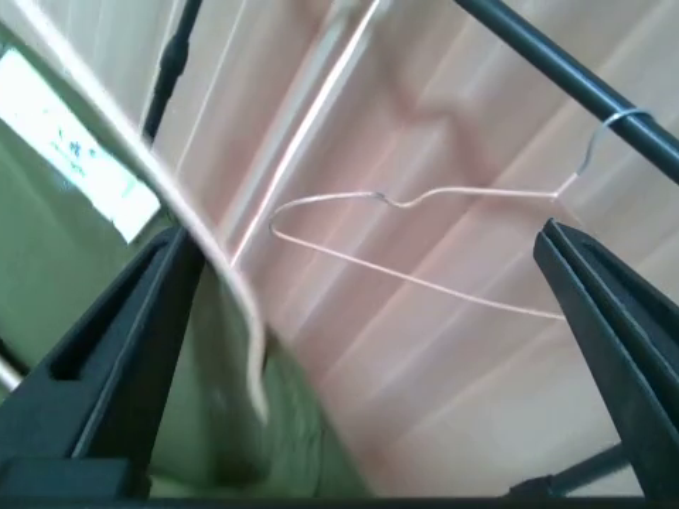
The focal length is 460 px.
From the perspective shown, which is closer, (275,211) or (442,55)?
(442,55)

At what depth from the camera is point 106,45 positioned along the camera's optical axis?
2.854 ft

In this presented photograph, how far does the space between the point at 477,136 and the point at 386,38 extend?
168 mm

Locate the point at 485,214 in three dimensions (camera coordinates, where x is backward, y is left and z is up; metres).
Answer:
(-0.610, -0.194, 0.053)

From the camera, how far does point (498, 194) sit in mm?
590

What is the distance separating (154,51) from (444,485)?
939 mm

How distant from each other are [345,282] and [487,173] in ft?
1.00

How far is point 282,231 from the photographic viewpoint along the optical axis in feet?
2.65

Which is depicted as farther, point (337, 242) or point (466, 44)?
point (337, 242)

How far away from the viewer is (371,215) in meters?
0.70

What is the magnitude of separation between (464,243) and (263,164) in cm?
34.7

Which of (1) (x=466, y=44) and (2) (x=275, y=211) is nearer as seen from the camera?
(1) (x=466, y=44)

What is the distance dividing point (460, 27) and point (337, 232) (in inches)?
13.48

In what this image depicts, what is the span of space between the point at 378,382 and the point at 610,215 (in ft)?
1.58

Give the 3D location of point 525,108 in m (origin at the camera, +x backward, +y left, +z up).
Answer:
(-0.527, -0.214, 0.169)

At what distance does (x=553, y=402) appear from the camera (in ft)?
2.15

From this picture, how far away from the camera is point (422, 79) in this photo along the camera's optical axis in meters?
0.58

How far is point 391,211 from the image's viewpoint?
2.222ft

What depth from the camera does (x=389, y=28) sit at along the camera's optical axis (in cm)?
57.1

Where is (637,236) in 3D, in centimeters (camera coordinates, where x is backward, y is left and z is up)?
(-51.8, -33.9, 2.0)

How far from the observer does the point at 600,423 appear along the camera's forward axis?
25.10 inches
